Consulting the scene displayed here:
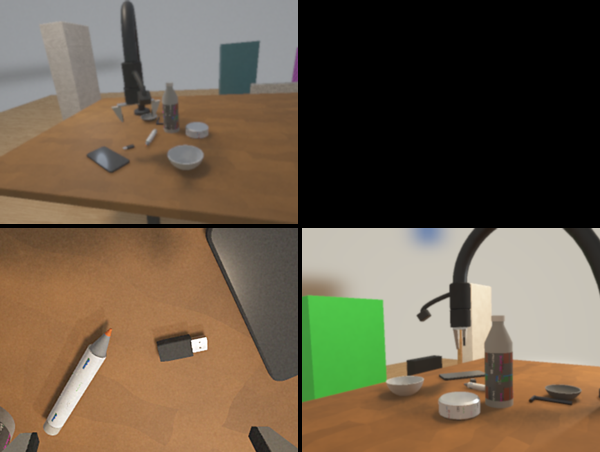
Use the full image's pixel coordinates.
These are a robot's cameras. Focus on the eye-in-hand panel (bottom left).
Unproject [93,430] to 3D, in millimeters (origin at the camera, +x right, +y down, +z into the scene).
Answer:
(-58, 94, 285)

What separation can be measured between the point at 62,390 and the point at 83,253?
12.8 centimetres

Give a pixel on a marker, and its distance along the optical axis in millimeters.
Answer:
(78, 384), 230 millimeters

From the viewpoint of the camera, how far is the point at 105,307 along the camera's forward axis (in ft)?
0.70

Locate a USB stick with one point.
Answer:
(180,347)

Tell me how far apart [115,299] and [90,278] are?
0.080 feet

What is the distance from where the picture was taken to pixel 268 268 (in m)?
0.20

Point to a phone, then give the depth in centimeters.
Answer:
[290,282], 21.1 centimeters

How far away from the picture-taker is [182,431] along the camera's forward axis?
11.71 inches

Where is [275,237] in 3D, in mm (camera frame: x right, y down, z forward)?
(80, -66, 194)

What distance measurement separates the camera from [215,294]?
0.22 metres

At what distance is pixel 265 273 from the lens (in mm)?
206

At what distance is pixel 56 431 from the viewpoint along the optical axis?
25.9 cm

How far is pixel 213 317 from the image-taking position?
0.753 feet

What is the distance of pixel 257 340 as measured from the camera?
0.23m
